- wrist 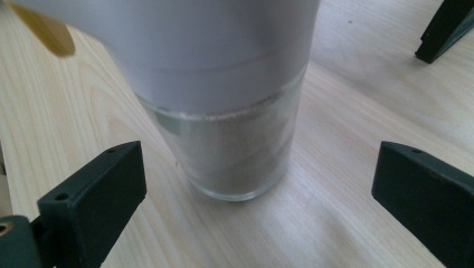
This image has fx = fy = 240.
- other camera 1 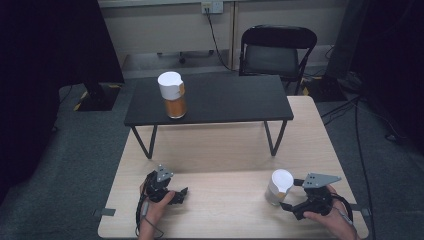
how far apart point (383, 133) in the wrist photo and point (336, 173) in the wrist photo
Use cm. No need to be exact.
4 cm
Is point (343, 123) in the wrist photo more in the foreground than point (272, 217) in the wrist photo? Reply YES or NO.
NO
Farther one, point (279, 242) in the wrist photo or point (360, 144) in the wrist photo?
point (360, 144) in the wrist photo
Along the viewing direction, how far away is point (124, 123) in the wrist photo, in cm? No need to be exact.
14 cm
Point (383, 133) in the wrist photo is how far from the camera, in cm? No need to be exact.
12 cm
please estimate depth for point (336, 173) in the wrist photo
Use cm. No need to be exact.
11 cm
